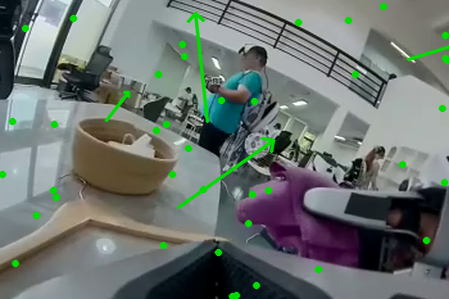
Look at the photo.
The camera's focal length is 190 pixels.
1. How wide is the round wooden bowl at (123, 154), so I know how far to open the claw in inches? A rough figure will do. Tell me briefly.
Approximately 8 inches.
